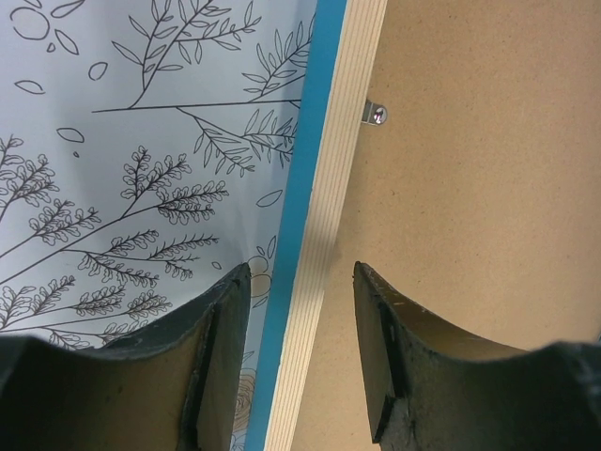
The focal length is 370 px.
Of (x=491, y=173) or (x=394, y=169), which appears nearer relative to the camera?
(x=394, y=169)

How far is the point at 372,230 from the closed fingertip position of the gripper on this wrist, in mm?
38

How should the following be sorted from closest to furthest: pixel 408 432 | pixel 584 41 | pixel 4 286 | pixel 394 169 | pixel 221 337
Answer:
pixel 408 432
pixel 221 337
pixel 4 286
pixel 394 169
pixel 584 41

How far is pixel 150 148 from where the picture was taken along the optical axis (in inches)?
4.74

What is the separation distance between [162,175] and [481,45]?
13.6cm

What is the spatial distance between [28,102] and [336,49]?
9.1cm

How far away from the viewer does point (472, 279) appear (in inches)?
8.16

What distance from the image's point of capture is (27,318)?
12.2 cm

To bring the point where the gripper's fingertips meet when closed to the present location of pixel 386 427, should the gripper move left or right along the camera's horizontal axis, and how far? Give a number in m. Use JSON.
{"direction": "right", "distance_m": 0.022}

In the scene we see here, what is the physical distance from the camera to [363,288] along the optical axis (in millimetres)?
122

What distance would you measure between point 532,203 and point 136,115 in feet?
0.67

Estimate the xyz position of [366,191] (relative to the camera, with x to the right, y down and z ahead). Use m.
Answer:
(0.025, -0.015, 0.152)

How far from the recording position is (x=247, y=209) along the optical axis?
14.3 centimetres

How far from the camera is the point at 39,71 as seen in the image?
101 millimetres

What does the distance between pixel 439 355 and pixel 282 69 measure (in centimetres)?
10.9

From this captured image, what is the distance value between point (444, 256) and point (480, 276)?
3.8 centimetres

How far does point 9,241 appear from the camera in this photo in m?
0.11

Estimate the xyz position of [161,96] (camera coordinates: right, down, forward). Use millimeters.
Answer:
(-46, -41, 116)

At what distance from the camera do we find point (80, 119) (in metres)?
0.11

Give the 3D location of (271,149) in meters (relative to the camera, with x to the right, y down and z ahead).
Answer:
(-0.013, -0.029, 0.139)

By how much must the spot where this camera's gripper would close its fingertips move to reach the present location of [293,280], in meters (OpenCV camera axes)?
(-0.003, 0.001, -0.009)

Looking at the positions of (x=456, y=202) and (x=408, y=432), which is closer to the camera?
(x=408, y=432)

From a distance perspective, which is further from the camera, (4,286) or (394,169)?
(394,169)

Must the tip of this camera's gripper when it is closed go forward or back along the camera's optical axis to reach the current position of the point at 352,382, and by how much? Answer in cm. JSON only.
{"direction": "forward", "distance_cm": 4.7}

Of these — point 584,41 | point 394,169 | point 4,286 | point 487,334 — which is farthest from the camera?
point 487,334

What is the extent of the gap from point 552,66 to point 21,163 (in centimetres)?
21.9

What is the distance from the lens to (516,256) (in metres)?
0.22
